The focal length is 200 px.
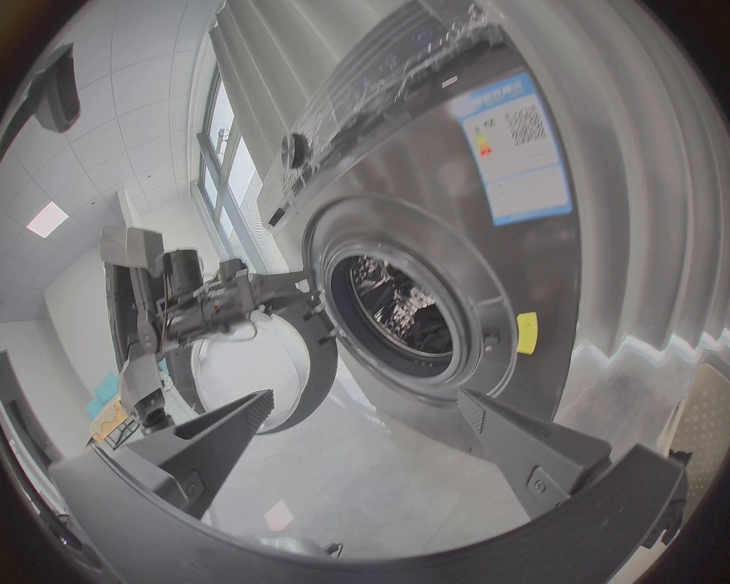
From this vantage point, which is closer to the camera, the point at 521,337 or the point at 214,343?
the point at 521,337

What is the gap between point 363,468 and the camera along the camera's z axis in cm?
50.1

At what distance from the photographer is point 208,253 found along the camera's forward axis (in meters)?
3.024

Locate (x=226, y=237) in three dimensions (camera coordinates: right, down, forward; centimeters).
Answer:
(-254.6, -99.6, 309.3)

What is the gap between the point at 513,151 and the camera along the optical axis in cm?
10.8

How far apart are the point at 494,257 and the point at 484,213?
1.69 inches

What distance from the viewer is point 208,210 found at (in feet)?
9.510

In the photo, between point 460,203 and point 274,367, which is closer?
point 460,203

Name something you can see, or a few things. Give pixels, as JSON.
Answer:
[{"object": "basket", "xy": [702, 426]}]

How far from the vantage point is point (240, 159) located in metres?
1.633

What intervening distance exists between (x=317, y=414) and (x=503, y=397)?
0.806 m

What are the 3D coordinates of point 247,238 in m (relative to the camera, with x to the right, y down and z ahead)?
(-1.596, -0.725, 2.380)

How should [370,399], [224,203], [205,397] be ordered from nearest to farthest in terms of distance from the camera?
[205,397] → [370,399] → [224,203]

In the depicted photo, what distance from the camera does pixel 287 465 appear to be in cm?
58.2

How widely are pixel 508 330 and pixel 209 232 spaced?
431.3 cm

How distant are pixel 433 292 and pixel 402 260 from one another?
0.190ft

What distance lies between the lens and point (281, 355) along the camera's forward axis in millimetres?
425

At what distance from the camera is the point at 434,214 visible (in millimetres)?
186
